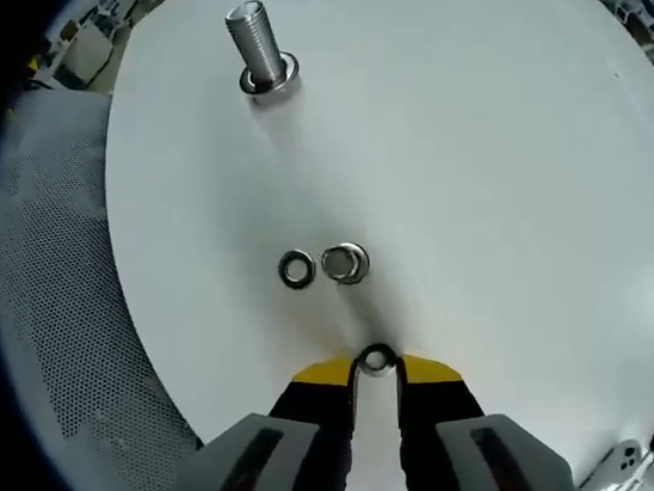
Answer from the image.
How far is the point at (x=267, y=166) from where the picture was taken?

It's 13.1 centimeters away.

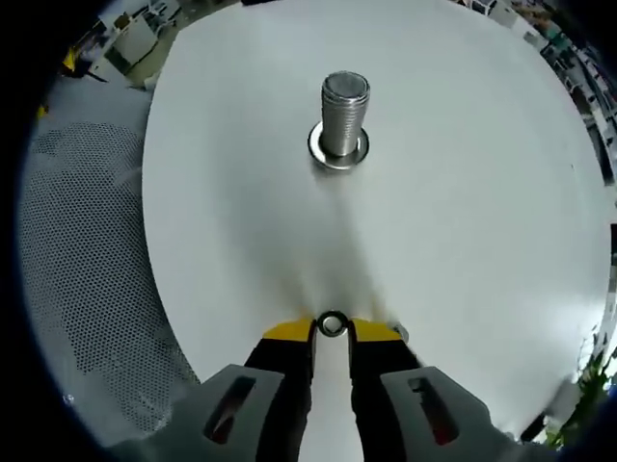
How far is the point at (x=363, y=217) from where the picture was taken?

It's 12.3 centimeters away.

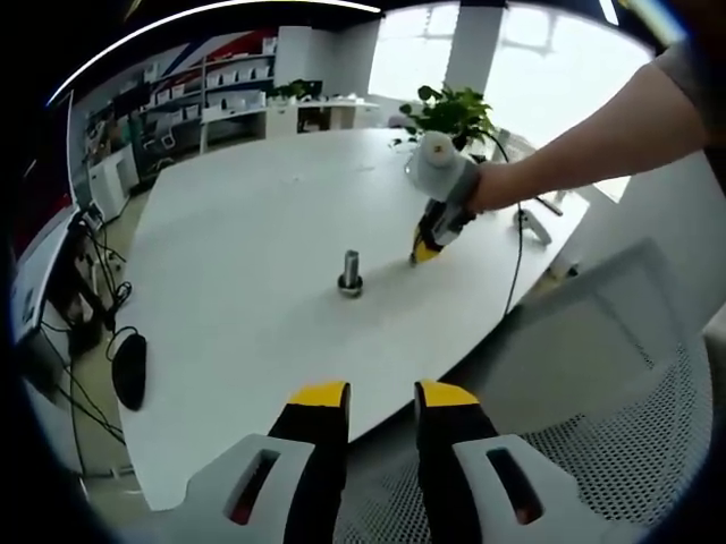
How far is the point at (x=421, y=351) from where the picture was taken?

It's 28.6 centimeters away.

